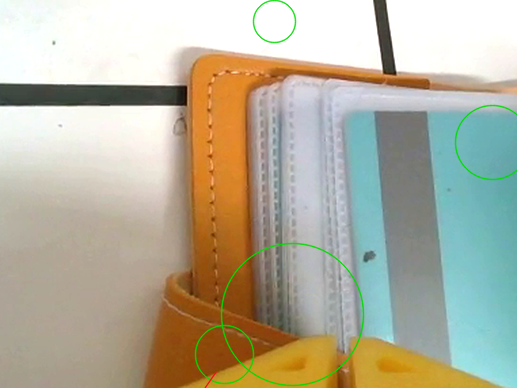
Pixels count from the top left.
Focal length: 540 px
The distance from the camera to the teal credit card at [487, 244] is 12.0 cm.
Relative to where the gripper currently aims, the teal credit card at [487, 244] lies 3.3 cm right and 0.3 cm up.
